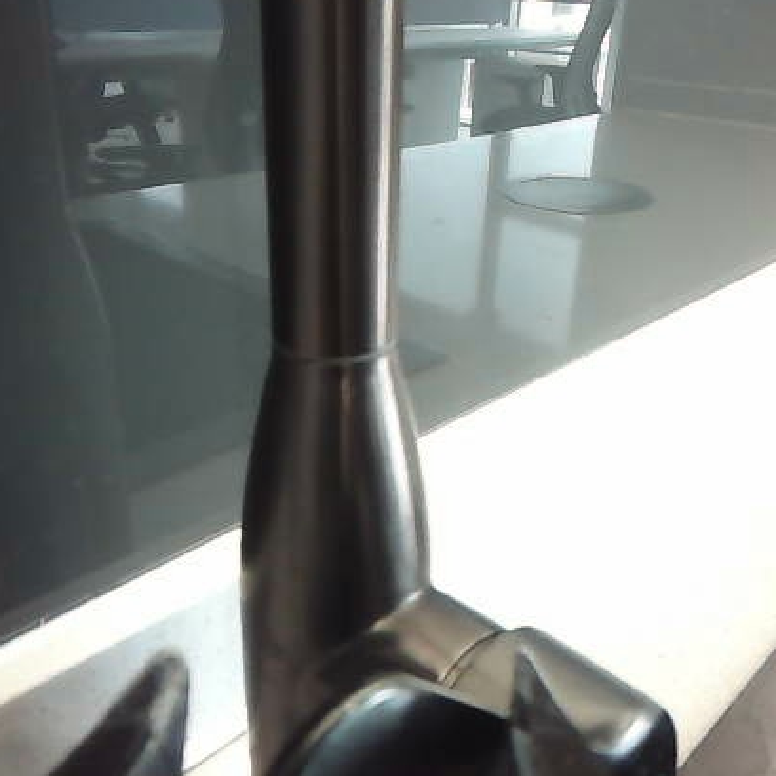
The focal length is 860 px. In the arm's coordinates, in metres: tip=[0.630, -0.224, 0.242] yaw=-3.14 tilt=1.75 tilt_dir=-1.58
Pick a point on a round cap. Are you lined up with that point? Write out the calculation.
Round cap: pixel (577, 193)
Where the gripper would land, going straight down: (346, 686)
Gap right in the image ≈ 0.068 m
Gap up in the image ≈ 0.277 m
Image right, in the arm's axes = (cos(yaw), sin(yaw)) = (cos(-3.14), sin(-3.14)) = (-1.000, -0.002)
Image up, in the arm's axes = (-sin(yaw), cos(yaw)) = (0.002, -1.000)
Move = gap right * image right + gap up * image up = 0.068 * (-1.000, -0.002) + 0.277 * (0.002, -1.000) = (-0.067, -0.277) m
Goal = tip + move = (0.630, -0.224) + (-0.067, -0.277) = (0.563, -0.501) m
Distance to move = sqrt((-0.067)^2 + (-0.277)^2) = 0.285 m
Lined up (within 0.02 m)? 0.285 >= 0.02, so no
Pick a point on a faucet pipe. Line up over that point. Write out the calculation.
Faucet pipe: pixel (329, 263)
Where the gripper would land, going straight down: (346, 686)
Gap right in the image ≈ -0.009 m
Gap up in the image ≈ 0.075 m
Image right, in the arm's axes = (cos(yaw), sin(yaw)) = (cos(-3.14), sin(-3.14)) = (-1.000, -0.002)
Image up, in the arm's axes = (-sin(yaw), cos(yaw)) = (0.002, -1.000)
Move = gap right * image right + gap up * image up = -0.009 * (-1.000, -0.002) + 0.075 * (0.002, -1.000) = (0.009, -0.075) m
Goal = tip + move = (0.630, -0.224) + (0.009, -0.075) = (0.639, -0.299) m
Distance to move = sqrt(0.009^2 + (-0.075)^2) = 0.076 m
Lined up to begin with (within 0.02 m)? 0.076 >= 0.02, so no
